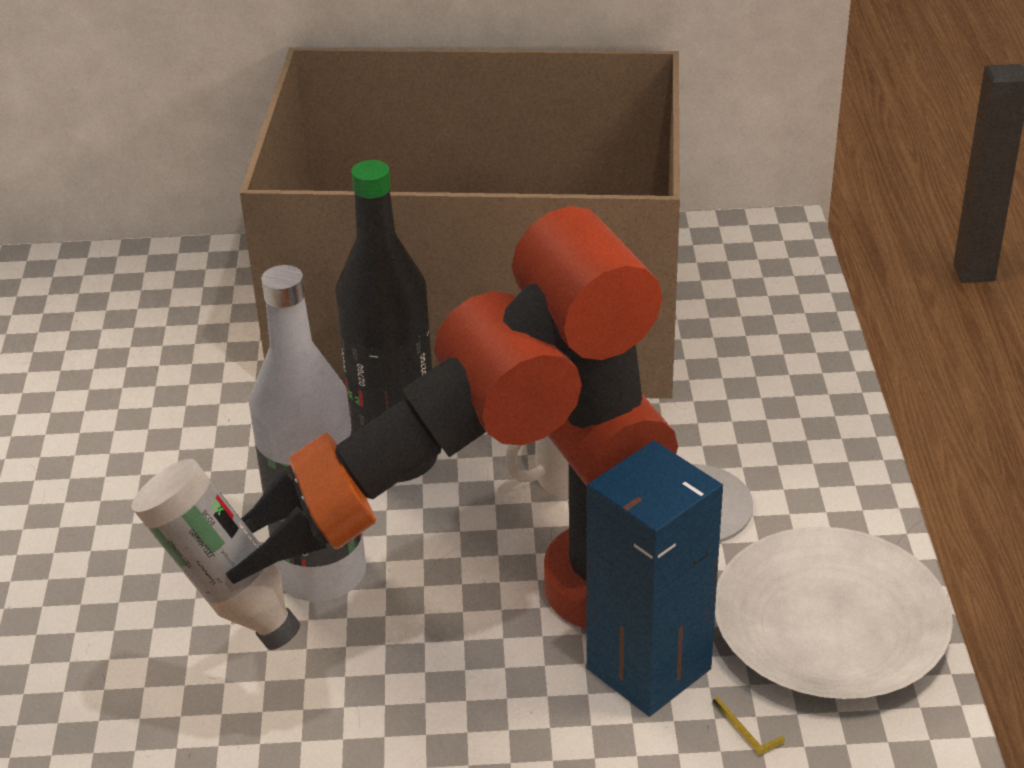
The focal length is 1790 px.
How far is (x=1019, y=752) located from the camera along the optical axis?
2.153 meters

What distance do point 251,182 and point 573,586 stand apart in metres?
0.460

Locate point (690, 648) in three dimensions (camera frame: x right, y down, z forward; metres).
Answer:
(0.136, 0.201, 1.360)

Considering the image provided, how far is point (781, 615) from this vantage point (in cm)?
143.8

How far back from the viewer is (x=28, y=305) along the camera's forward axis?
1.802 m

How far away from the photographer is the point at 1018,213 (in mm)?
3046

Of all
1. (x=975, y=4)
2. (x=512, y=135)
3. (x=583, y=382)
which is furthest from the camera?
(x=975, y=4)

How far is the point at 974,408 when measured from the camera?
2.651 meters

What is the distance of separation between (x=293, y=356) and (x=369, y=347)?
0.156 metres

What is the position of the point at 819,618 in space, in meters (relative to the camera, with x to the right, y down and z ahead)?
(0.247, 0.188, 1.435)

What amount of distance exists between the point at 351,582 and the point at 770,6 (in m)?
0.717

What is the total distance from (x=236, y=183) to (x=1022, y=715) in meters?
1.154

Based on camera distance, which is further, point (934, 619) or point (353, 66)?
point (353, 66)

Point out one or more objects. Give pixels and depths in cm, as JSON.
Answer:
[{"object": "hex key", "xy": [745, 732], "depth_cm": 134.4}, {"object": "bottle", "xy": [380, 307], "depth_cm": 146.2}]

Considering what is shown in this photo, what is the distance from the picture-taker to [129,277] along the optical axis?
183.5 cm

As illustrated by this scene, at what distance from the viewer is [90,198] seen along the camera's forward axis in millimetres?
1857

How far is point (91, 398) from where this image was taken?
168.4cm

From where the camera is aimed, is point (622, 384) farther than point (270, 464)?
No
